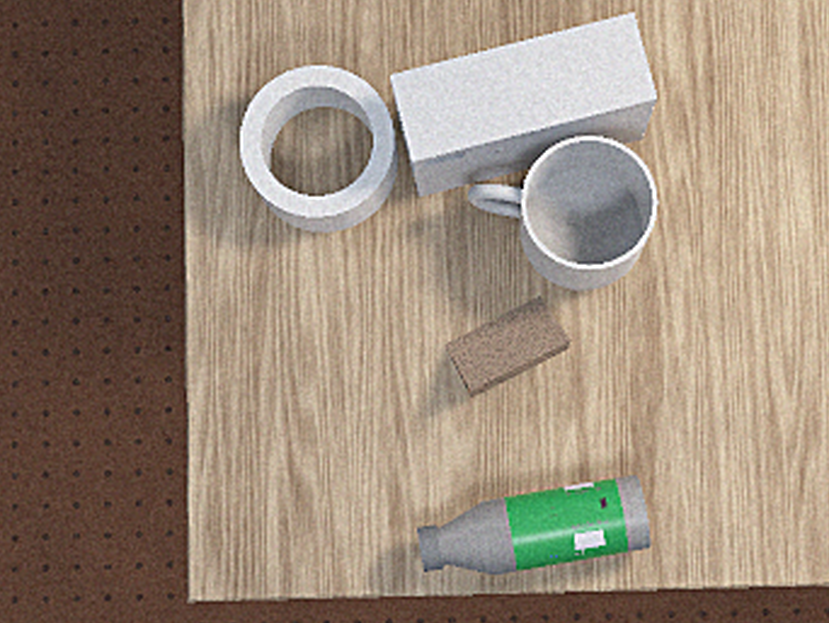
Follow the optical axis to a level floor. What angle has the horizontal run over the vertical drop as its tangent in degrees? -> 10
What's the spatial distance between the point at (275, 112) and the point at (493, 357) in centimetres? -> 22.4
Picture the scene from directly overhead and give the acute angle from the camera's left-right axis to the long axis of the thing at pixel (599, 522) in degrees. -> 10
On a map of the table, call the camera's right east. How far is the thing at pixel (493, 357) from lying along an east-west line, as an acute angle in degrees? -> 27
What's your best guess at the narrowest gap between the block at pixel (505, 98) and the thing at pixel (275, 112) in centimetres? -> 0.6
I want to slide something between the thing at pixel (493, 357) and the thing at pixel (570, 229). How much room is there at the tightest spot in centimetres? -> 1.3
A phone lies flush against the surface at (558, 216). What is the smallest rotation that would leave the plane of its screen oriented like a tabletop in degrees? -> 0
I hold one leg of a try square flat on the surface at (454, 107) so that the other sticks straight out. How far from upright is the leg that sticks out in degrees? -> 0
